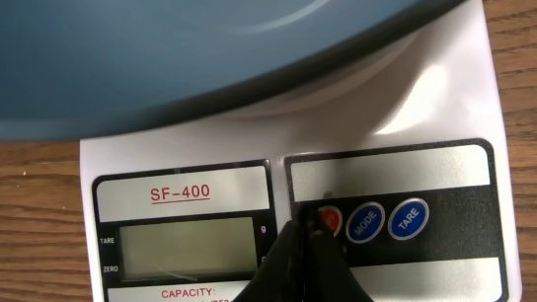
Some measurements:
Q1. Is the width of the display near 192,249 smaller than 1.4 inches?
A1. yes

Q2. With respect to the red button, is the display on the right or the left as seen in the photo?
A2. left

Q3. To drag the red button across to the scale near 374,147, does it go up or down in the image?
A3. up

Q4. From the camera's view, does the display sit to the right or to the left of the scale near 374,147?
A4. left

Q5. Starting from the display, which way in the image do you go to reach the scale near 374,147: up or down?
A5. up

